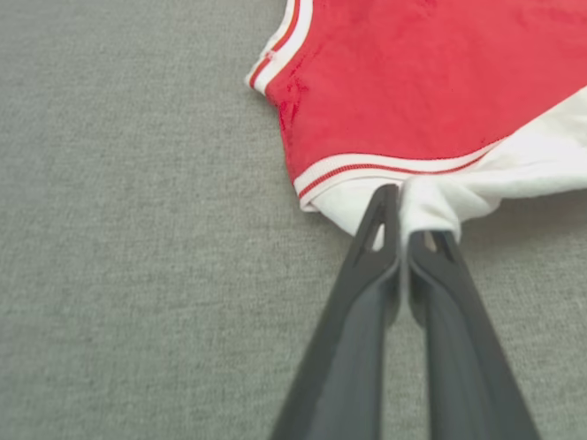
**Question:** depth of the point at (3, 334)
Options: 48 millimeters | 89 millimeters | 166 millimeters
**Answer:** 166 millimeters

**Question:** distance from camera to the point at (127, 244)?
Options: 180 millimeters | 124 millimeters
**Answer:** 180 millimeters

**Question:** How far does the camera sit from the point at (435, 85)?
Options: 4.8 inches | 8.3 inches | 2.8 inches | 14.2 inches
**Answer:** 8.3 inches

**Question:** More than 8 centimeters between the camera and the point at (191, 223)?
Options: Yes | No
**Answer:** Yes

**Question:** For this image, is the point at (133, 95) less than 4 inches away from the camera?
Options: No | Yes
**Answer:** No

